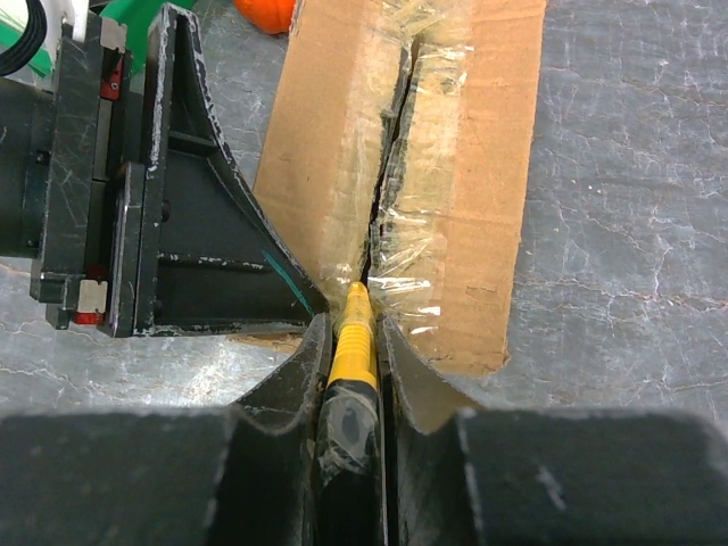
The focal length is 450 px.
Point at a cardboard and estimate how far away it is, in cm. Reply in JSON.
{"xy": [405, 107], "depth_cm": 21.0}
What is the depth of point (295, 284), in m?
0.173
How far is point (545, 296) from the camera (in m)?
0.321
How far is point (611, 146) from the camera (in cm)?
34.6
